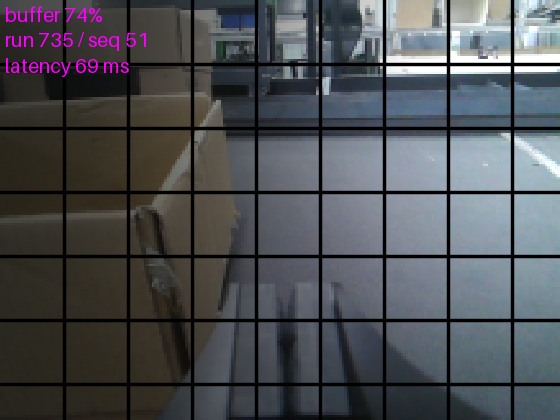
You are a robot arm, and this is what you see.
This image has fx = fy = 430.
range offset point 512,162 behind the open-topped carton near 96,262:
55.8 cm
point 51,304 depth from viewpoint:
25.4 cm
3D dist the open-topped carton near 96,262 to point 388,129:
88.6 cm
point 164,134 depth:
53.5 cm
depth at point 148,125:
53.1 cm
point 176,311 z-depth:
26.9 cm
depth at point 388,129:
102.8 cm
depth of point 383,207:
65.5 cm
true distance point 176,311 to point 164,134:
31.3 cm
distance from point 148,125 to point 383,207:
35.7 cm
